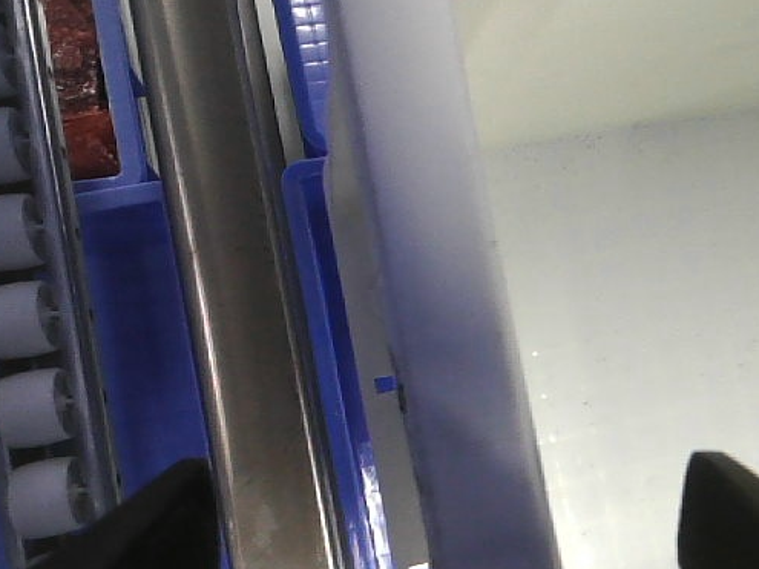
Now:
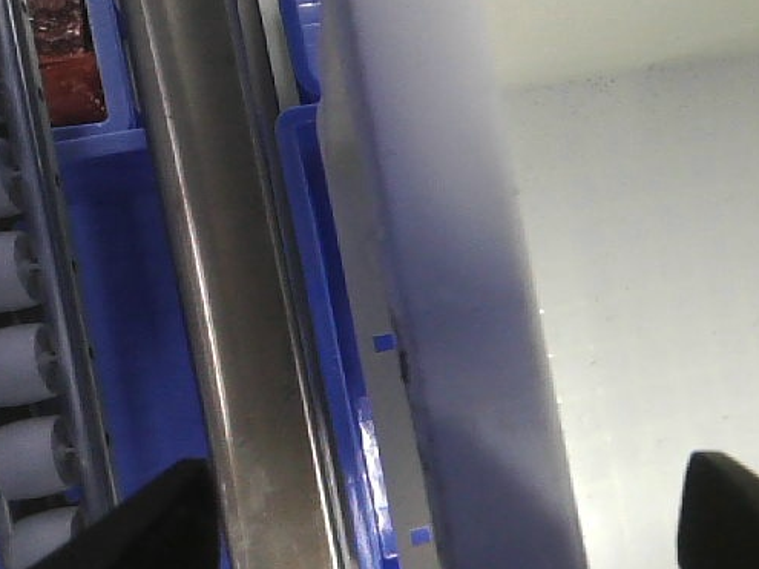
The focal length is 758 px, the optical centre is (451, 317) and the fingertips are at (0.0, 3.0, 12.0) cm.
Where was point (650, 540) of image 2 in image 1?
out of view
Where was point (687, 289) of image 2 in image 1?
[674, 332]
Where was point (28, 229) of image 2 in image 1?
[49, 279]
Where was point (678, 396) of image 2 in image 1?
[668, 435]
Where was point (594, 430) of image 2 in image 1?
[587, 468]
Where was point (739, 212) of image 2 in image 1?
[722, 259]
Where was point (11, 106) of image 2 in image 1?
[37, 163]
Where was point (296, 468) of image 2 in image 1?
[300, 505]
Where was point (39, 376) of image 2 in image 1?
[56, 418]
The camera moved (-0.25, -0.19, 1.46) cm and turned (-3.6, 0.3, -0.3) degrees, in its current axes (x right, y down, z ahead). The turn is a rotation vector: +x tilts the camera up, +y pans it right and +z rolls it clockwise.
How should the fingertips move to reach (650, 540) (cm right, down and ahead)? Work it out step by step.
Same point in image 1: out of view, so can't triangulate
Depth ≈ 29.7 cm
Right of the camera = (x - centre x) · depth / focal length = (650 - 451) · 29.7 / 758 = 7.8 cm
Down from the camera = (y - centre y) · depth / focal length = (540 - 317) · 29.7 / 758 = 8.7 cm
Offset = (right, down, depth) - fingertips = (7.8, 8.7, 29.7) - (0.0, 3.0, 12.0) = (7.8, 5.7, 17.7) cm
If I closed now, would that point be between the fingertips? no
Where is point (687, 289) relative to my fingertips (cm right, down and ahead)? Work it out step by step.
Same point in image 1: (674, 332)
Lens distortion: small
Corrected for the turn = (674, 332) rotated by (3.6, -0.3, 0.3) degrees = (670, 286)
Parallax in x = 670 - 687 = -17 px
Pixels from centre = 670 - 451 = 219 px
Depth = (focal length · move right - pixels from centre · move ahead) / parallax = (758 · (-0.25) - 219 · 1.46) / (-17) = (-189.5 - 319.74) / (-17) = -509.24 / (-17) = 30.0 cm
Right of the camera = (x - centre x) · depth / focal length = (687 - 451) · 30.0 / 758 = 9.3 cm
Down from the camera = (y - centre y) · depth / focal length = (289 - 317) · 30.0 / 758 = -1.1 cm
Offset = (right, down, depth) - fingertips = (9.3, -1.1, 30.0) - (0.0, 3.0, 12.0) = (9.3, -4.1, 18.0) cm
If I closed now, would that point be between the fingertips? no
